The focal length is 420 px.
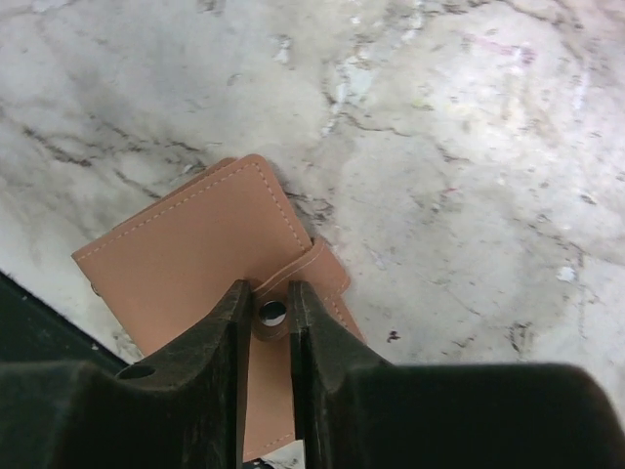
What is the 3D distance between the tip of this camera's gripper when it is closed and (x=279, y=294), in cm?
0.3

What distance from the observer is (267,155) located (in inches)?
6.04

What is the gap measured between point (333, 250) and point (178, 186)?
65 millimetres

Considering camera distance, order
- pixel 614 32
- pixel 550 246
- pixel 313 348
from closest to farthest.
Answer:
pixel 313 348, pixel 614 32, pixel 550 246

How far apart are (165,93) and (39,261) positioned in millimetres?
96

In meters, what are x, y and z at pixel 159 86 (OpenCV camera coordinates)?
(-0.055, -0.053, 0.150)

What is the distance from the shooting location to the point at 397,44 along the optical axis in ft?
0.452

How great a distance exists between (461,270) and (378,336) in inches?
1.64

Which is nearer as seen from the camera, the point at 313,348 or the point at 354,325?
the point at 313,348

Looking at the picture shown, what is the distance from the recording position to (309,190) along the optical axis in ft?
0.511

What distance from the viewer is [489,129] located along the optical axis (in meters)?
0.142

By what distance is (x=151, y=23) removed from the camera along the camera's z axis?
14.4 centimetres

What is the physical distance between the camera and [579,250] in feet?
0.497

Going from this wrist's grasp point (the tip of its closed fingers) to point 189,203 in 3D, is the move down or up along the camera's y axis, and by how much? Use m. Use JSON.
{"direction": "up", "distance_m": 0.030}

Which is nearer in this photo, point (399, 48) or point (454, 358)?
point (399, 48)

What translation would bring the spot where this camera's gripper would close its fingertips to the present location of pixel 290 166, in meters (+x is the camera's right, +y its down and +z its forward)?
(0.006, -0.044, 0.005)

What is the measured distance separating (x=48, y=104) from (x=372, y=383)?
0.572 feet

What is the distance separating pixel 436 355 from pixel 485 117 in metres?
0.092

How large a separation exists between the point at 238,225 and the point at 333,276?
3.9 cm

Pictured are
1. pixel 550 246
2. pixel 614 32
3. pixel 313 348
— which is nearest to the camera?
pixel 313 348

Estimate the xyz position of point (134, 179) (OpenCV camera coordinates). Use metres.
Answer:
(-0.070, -0.022, 0.162)

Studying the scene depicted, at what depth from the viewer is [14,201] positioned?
6.77 inches

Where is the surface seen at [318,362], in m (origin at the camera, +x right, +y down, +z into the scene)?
(0.001, 0.023, 0.077)

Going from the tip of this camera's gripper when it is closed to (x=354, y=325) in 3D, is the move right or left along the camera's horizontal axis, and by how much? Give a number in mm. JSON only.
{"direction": "right", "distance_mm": 30}

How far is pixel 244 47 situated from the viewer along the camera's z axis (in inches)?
5.63

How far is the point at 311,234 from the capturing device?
0.161 meters
